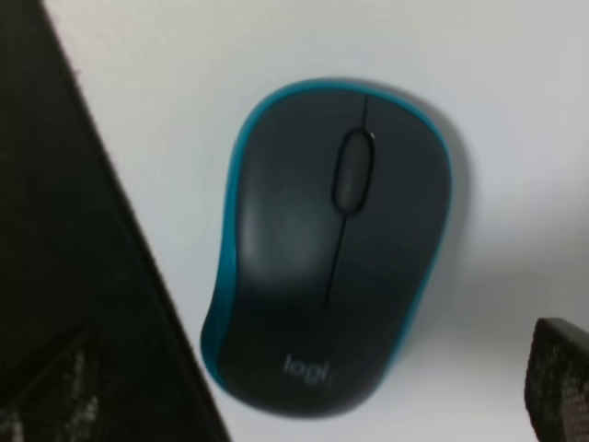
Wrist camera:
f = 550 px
point-to-point distance point (200, 242)–point (63, 269) (cm): 4
point (299, 298) depth (cm): 13
closest to lens, point (333, 120) or point (531, 233): point (333, 120)
point (63, 269) depth (cm): 17
